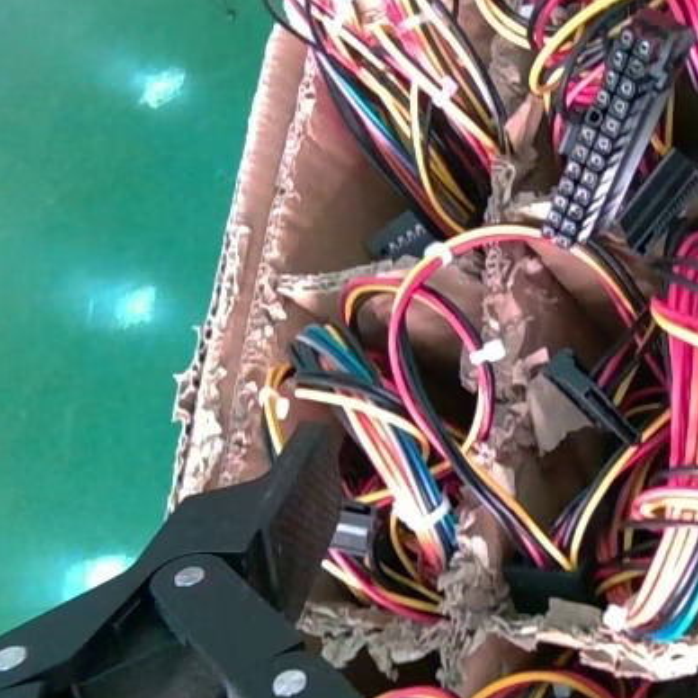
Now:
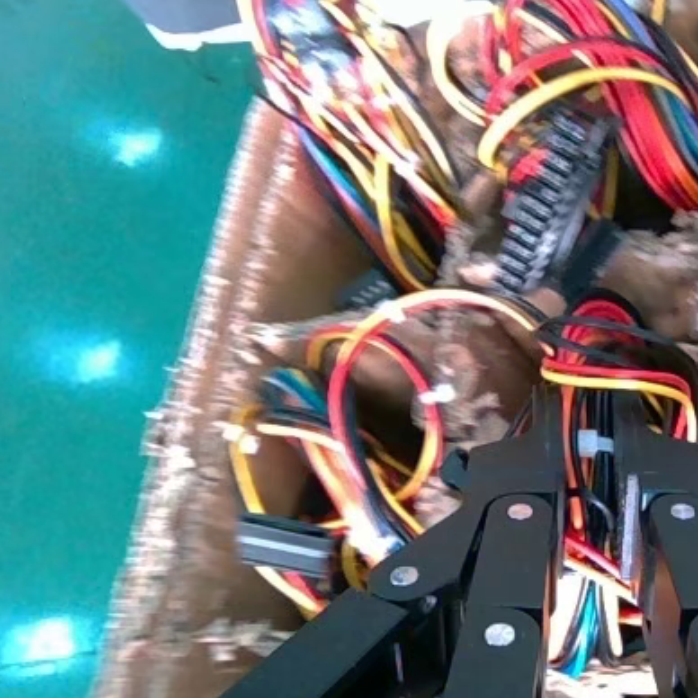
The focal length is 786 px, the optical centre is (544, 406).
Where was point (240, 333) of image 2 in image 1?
[268, 287]
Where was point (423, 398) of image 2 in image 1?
[473, 357]
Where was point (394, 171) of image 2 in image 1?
[429, 101]
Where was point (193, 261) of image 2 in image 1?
[222, 203]
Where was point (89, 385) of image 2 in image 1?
[127, 331]
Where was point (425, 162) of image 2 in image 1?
[462, 90]
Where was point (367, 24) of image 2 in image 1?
out of view
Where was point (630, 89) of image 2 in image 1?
out of view
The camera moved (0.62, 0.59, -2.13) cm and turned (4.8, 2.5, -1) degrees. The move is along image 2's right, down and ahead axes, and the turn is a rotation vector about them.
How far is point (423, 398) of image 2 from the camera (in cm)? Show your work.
Match in image 1: (473, 357)
Lens distortion: small
With the camera's turn undone = (473, 357) rotated by (-4.8, -2.5, 1) degrees = (439, 421)
Disparity in y = 421 - 398 = 23 px
Pixels from centre = 421 - 406 = 15 px
Depth = (focal length · move down - pixels from centre · move ahead) / disparity = (786 · 0.59 - 15 · (-2.13)) / 23 = (463.74 - (-31.95)) / 23 = 495.69 / 23 = 21.6 cm
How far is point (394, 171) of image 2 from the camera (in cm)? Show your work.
Match in image 1: (429, 101)
Lens distortion: small
With the camera's turn undone = (429, 101) rotated by (-4.8, -2.5, 1) degrees = (402, 171)
Disparity in x = 402 - 394 = 8 px, too small to triangulate
Estimated depth ≈ 25.0 cm
